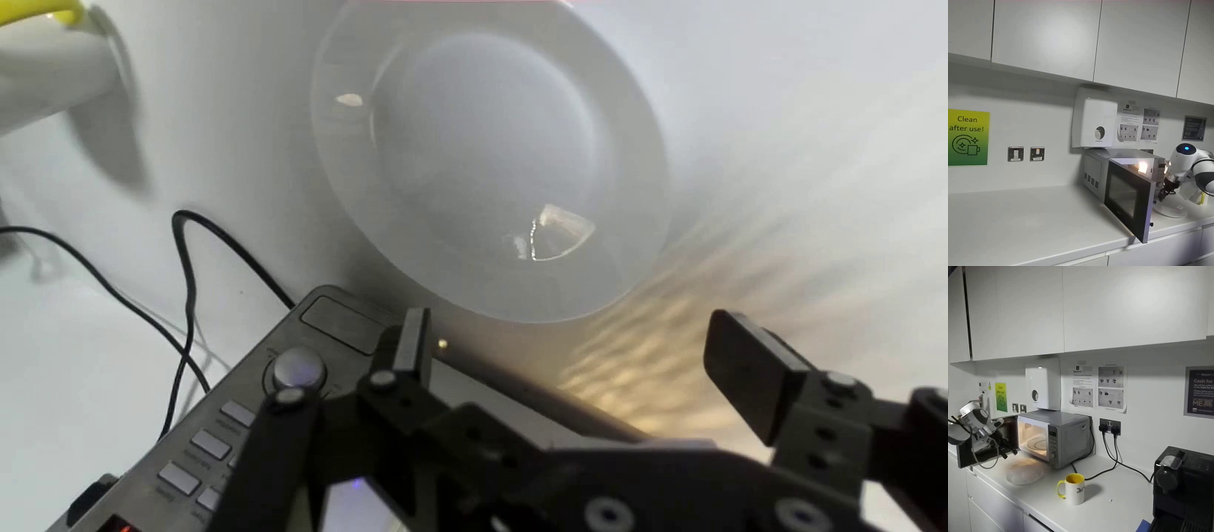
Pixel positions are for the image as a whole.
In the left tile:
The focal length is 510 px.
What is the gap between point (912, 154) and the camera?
180 mm

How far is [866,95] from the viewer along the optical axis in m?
0.175

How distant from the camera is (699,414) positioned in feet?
1.019

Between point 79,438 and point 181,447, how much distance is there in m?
0.423

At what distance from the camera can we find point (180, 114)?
360mm

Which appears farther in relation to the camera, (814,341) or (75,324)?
(75,324)

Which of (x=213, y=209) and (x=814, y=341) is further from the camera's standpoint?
(x=213, y=209)

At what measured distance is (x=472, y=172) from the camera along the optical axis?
0.271 metres

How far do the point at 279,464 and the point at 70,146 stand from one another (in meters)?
0.524

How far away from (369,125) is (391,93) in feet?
0.084

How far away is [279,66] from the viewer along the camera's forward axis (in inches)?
11.37

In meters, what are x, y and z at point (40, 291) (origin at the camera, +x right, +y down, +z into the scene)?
(-0.599, 0.037, 0.714)

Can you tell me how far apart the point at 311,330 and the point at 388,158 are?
13.8cm

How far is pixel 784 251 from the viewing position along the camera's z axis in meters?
0.223

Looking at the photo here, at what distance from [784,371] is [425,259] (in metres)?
0.223

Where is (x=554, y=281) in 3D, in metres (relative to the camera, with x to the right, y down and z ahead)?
(0.050, 0.010, 0.286)

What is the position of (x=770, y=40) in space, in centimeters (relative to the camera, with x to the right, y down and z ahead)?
(10.6, -7.9, 17.7)

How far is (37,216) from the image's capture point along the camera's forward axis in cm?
62.7

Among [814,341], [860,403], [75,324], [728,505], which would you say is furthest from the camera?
[75,324]

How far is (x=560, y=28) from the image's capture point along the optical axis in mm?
205

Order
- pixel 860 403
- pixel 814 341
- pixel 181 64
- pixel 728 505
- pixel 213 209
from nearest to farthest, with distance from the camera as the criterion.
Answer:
1. pixel 728 505
2. pixel 860 403
3. pixel 814 341
4. pixel 181 64
5. pixel 213 209

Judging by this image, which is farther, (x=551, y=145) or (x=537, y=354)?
(x=537, y=354)

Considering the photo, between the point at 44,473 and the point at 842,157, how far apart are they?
0.755m
